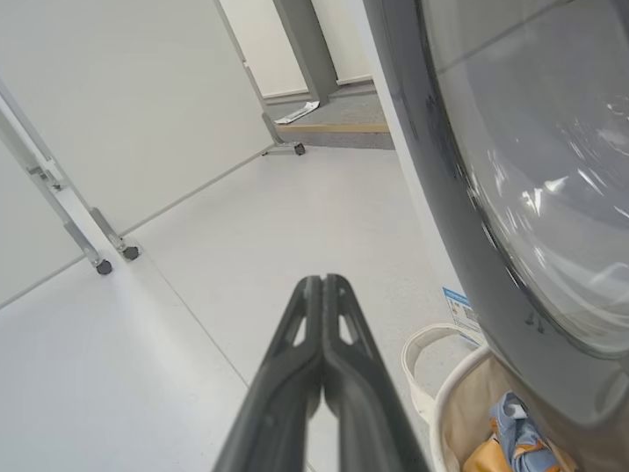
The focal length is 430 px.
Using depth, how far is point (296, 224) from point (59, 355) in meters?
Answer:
Roughly 0.81 metres.
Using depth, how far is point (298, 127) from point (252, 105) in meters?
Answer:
Roughly 0.28 metres.
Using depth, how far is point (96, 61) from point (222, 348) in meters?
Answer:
Roughly 1.41 metres.
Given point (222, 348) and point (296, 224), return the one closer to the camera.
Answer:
Point (222, 348).
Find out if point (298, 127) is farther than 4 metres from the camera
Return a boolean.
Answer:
False
